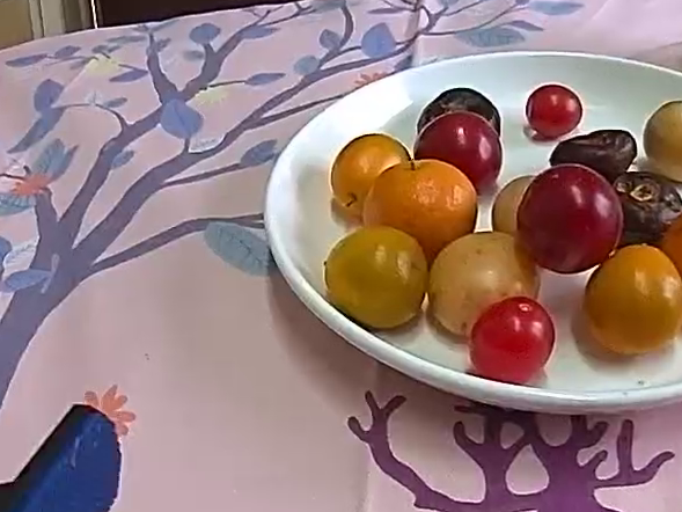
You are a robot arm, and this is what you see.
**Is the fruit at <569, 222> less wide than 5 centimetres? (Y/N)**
Y

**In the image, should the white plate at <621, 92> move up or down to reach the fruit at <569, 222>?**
down

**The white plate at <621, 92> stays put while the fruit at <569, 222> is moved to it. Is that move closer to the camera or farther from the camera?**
farther

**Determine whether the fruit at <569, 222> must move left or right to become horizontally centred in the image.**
left

